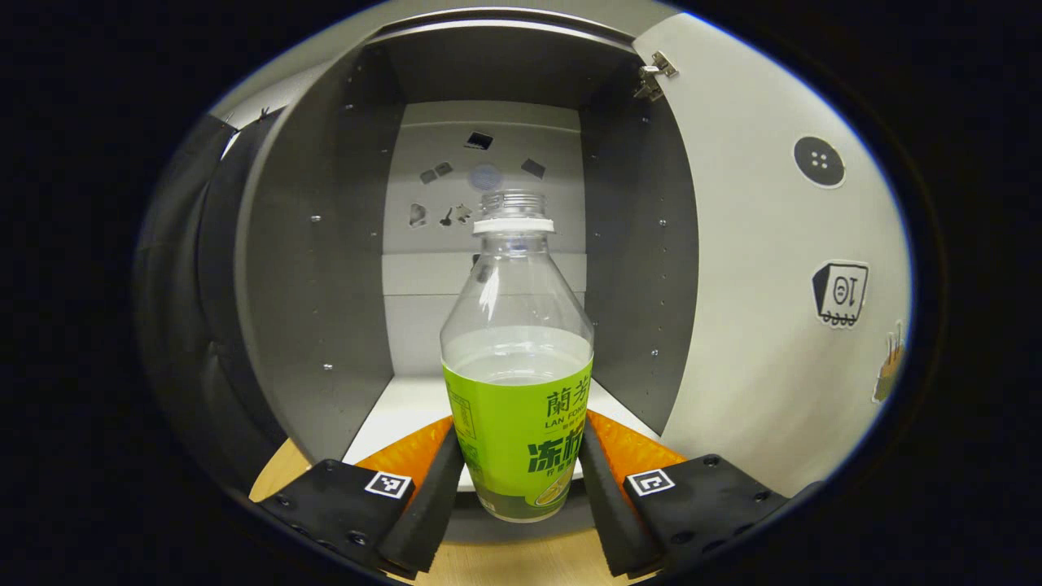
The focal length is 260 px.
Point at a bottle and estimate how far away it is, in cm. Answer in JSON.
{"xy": [518, 382], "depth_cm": 8.2}
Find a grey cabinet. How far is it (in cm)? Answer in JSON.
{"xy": [317, 268], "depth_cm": 19.1}
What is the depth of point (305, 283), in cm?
17.1
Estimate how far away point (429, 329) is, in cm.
40.6
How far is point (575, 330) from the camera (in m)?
0.095
